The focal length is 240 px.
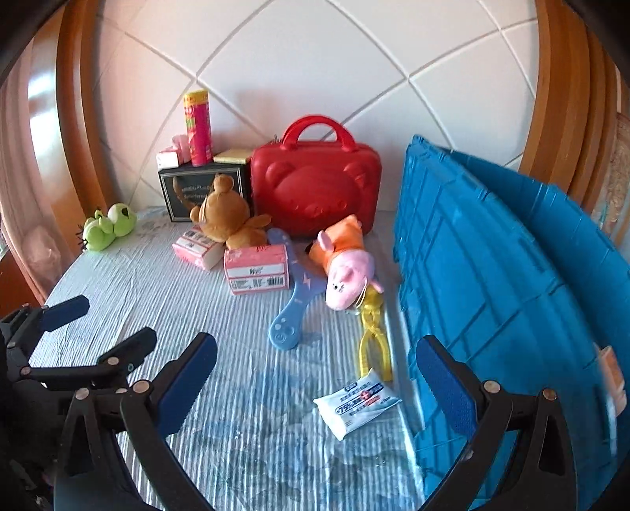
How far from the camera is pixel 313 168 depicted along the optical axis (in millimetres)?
460

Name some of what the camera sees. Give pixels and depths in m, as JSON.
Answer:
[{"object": "blue crate", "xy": [492, 295], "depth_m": 0.134}]

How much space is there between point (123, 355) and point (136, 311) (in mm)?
411

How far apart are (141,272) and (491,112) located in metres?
1.07

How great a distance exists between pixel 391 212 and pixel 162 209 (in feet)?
2.58

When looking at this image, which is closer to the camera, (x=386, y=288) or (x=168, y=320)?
(x=168, y=320)

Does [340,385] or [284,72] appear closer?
[340,385]

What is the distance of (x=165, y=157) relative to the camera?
521mm

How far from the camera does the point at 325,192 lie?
0.48m

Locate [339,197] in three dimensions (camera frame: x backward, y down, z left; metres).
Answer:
(-0.491, -0.145, -0.055)

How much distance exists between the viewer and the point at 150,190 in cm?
71.0

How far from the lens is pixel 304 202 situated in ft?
1.62

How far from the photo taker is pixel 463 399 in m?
0.06

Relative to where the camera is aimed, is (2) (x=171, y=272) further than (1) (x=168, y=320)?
Yes

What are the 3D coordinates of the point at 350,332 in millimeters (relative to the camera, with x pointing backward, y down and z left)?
(-398, 112, -62)

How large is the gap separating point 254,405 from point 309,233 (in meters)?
0.38

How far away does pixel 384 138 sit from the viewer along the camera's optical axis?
0.58 m

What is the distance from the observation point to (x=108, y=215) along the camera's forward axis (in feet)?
1.79
